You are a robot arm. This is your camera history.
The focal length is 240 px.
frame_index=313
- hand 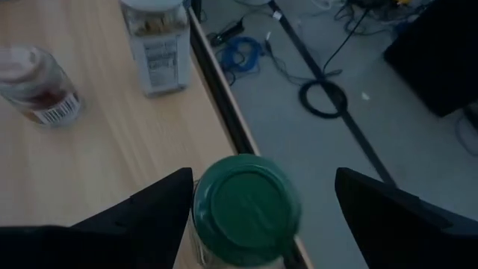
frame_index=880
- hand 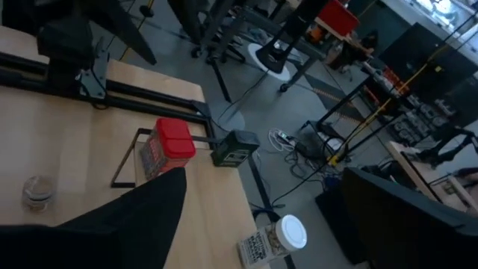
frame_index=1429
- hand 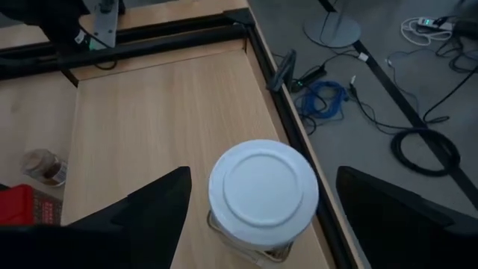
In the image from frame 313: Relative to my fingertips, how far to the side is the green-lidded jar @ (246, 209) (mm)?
Left 8 millimeters
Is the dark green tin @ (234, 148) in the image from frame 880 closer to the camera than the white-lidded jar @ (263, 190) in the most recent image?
No
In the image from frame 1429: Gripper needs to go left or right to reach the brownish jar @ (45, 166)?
Left
